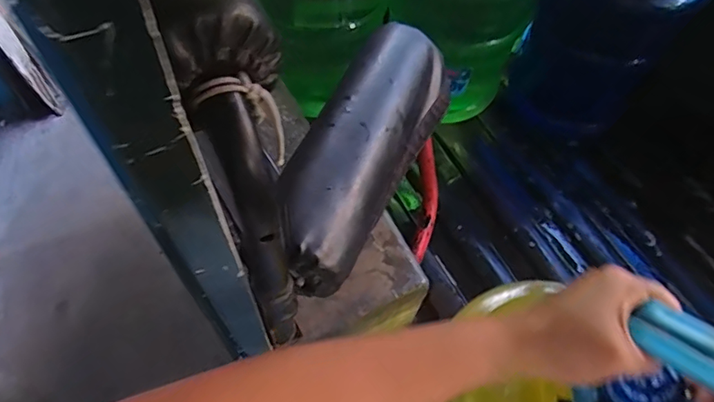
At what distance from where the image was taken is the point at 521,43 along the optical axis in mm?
1097

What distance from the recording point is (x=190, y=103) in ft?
1.014

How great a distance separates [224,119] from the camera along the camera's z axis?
0.318 m

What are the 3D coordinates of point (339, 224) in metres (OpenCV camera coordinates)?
(-0.017, 0.023, 0.508)

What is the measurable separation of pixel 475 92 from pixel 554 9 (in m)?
0.211

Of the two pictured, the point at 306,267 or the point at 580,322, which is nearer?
the point at 580,322

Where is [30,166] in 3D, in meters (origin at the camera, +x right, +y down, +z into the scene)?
(-1.119, -0.117, 1.778)

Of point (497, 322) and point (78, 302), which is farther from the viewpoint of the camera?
point (78, 302)

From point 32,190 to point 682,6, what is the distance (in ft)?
5.854

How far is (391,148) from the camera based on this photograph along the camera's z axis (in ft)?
1.938

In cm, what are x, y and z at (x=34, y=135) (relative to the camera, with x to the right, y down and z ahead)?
(-111.6, -22.9, 180.1)

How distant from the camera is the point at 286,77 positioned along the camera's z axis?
1087mm

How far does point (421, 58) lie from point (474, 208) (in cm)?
52.8

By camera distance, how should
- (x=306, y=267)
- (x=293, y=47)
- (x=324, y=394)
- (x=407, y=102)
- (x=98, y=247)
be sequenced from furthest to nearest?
(x=98, y=247) → (x=293, y=47) → (x=407, y=102) → (x=306, y=267) → (x=324, y=394)

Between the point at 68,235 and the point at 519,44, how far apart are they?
1.354m

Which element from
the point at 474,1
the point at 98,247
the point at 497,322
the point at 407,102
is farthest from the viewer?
the point at 98,247

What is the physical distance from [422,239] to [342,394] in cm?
68.0

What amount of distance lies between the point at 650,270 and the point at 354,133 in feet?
2.351

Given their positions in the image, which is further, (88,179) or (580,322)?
(88,179)

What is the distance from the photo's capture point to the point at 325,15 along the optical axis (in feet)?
3.170

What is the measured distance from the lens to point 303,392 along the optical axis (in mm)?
284

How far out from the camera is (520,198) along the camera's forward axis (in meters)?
1.078

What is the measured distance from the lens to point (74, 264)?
1.519 meters
